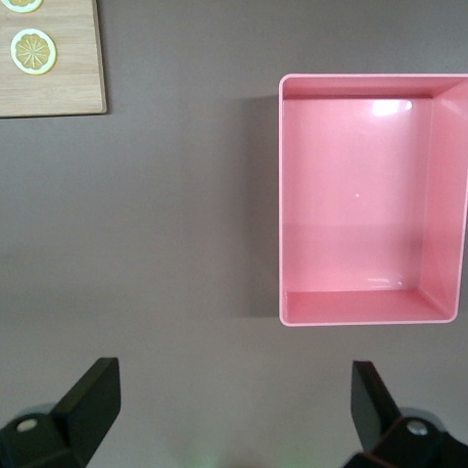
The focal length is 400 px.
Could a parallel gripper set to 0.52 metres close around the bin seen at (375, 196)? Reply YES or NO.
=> YES
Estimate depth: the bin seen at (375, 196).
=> Estimated at 59.3 centimetres.
